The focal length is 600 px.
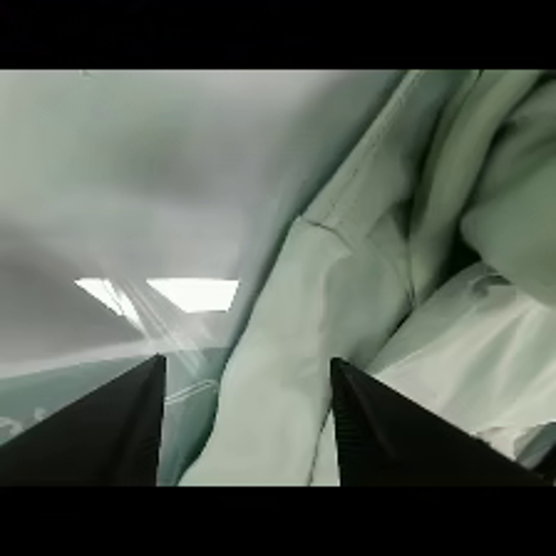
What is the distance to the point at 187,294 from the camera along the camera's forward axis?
0.588 ft

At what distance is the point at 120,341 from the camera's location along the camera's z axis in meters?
0.174

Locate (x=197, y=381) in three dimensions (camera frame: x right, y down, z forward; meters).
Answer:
(-0.022, 0.033, 0.209)

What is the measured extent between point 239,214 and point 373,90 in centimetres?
5.4

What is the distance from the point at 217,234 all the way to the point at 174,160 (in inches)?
1.20

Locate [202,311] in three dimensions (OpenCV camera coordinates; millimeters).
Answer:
(-18, 8, 188)

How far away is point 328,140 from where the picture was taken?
17.7 cm

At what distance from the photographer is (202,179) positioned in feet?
0.514

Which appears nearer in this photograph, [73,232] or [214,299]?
[73,232]

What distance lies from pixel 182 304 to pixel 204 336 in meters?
0.020

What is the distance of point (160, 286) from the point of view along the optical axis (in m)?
0.170

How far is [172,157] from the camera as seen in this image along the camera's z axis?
5.78 inches

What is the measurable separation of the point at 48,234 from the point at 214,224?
0.157ft

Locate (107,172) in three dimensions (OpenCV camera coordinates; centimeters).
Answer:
(-3.5, -2.7, 13.8)

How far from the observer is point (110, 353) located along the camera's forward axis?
174mm

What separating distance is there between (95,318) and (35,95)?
65 millimetres

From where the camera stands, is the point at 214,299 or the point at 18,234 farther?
the point at 214,299

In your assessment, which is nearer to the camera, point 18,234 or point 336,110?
point 18,234

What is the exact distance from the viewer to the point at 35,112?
120 millimetres

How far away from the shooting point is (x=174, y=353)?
192 mm
